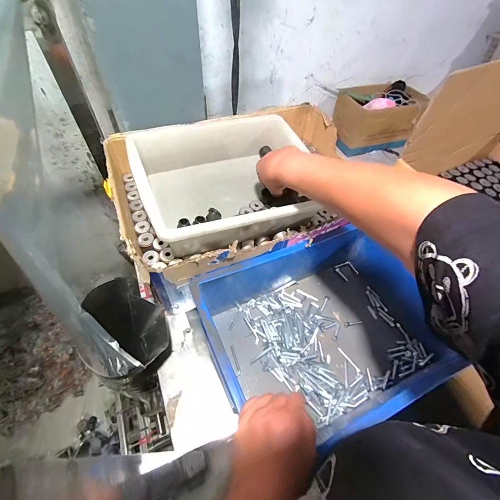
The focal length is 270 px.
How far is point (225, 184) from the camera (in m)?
0.463
